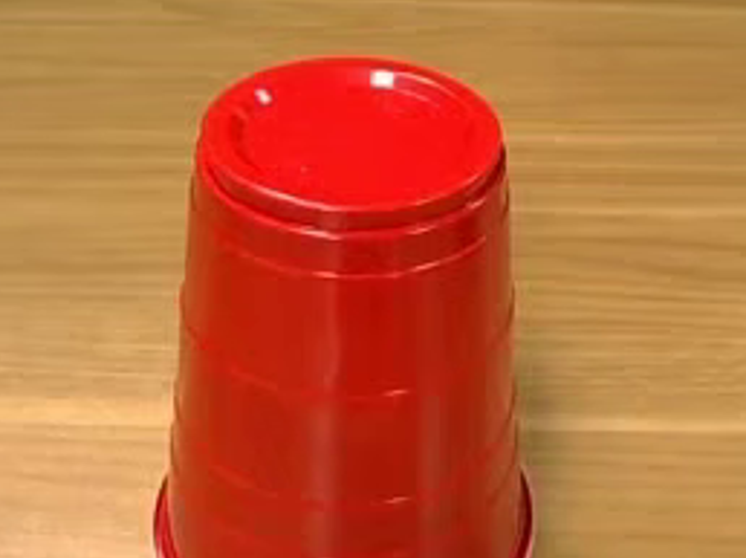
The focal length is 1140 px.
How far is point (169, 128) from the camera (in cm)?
44.4
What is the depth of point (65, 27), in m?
0.513
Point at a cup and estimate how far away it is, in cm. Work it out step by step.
Location: (345, 533)
Opposite edges: (180, 367), (510, 367)
Apparent size = 510 - 180 = 330 px
True size ~ 7.0 cm
Depth = focal length * true size / apparent size = 1140 * 7.0 / 330 = 24.2 cm
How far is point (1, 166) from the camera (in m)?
0.414
